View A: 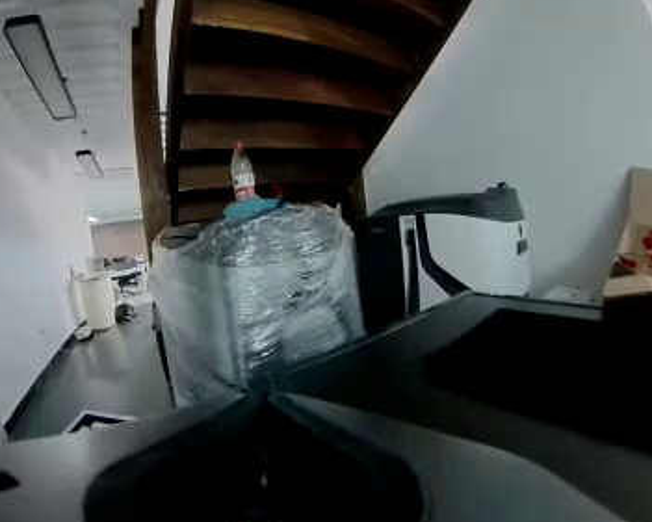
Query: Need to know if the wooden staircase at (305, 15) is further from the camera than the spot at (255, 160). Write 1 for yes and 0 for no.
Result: 0
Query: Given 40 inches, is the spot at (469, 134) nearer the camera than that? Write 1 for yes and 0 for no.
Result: 0
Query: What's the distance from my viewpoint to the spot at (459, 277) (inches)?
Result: 38.1 inches.
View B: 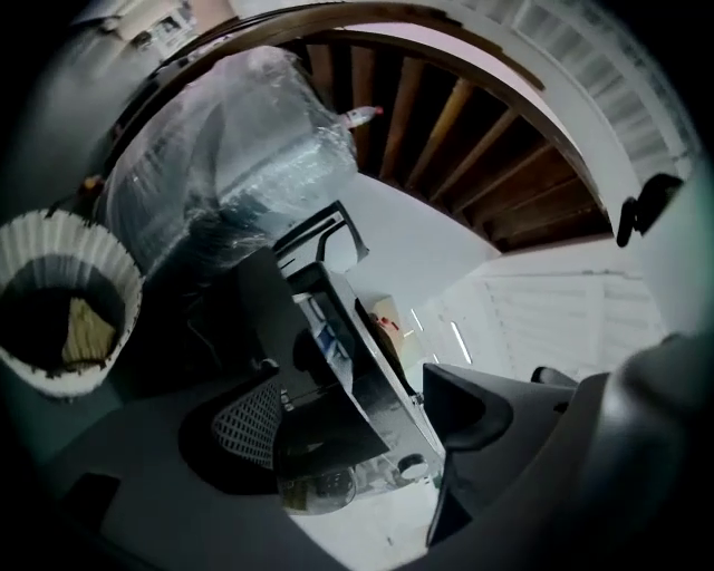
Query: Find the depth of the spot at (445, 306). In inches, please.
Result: 143.7 inches.
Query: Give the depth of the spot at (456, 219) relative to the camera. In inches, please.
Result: 59.8 inches.
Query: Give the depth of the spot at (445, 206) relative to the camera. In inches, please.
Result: 60.0 inches.
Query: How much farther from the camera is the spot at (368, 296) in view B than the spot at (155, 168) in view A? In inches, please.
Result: 16.2 inches.
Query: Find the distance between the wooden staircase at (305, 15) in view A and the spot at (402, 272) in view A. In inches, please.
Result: 43.5 inches.
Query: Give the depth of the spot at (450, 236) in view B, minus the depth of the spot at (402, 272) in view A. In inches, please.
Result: 18.3 inches.
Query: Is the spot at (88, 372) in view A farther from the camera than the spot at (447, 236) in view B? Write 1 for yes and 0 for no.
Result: 1
